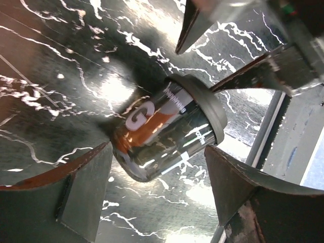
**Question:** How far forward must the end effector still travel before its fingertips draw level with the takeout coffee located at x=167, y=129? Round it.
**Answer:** 1 in more.

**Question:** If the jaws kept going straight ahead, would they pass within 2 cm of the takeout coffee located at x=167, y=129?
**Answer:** Yes.

